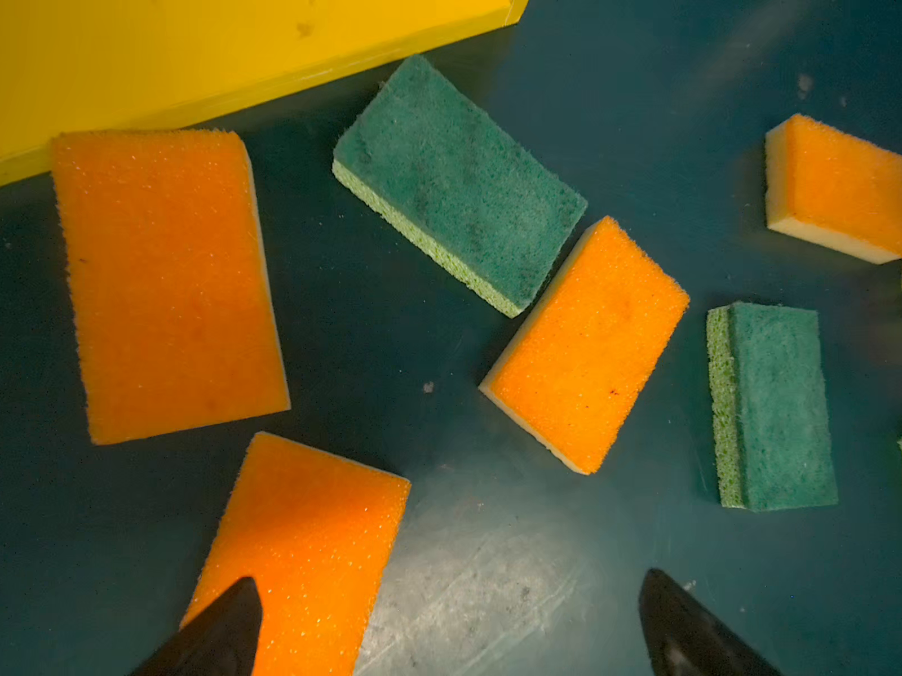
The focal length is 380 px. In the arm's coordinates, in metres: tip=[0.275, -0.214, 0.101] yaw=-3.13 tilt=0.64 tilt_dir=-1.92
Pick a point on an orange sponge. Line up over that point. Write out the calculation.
Orange sponge: at (569, 374)
Spot straight below the gripper: (398, 523)
Gap right in the image: about 0.087 m
Gap up in the image: about 0.063 m
Image right, in the arm's axes = (cos(yaw), sin(yaw)) = (cos(-3.13), sin(-3.13)) = (-1.000, -0.012)
Image up, in the arm's axes = (-sin(yaw), cos(yaw)) = (0.012, -1.000)
Move = gap right * image right + gap up * image up = 0.087 * (-1.000, -0.012) + 0.063 * (0.012, -1.000) = (-0.086, -0.064) m
New position = tip + move = (0.275, -0.214) + (-0.086, -0.064) = (0.189, -0.278) m
Length of the move = sqrt((-0.086)^2 + (-0.064)^2) = 0.107 m
Lined up before the move (within 0.02 m)? 0.107 >= 0.02, so no
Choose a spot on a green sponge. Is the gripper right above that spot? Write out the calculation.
Green sponge: at (426, 158)
Spot straight below the gripper: (398, 523)
Gap right in the image: about 0.011 m
Gap up in the image: about 0.160 m
Image right, in the arm's axes = (cos(yaw), sin(yaw)) = (cos(-3.13), sin(-3.13)) = (-1.000, -0.012)
Image up, in the arm's axes = (-sin(yaw), cos(yaw)) = (0.012, -1.000)
Move = gap right * image right + gap up * image up = 0.011 * (-1.000, -0.012) + 0.160 * (0.012, -1.000) = (-0.009, -0.160) m
New position = tip + move = (0.275, -0.214) + (-0.009, -0.160) = (0.266, -0.374) m
Length of the move = sqrt((-0.009)^2 + (-0.160)^2) = 0.160 m
Lined up (within 0.02 m)? 0.160 >= 0.02, so no
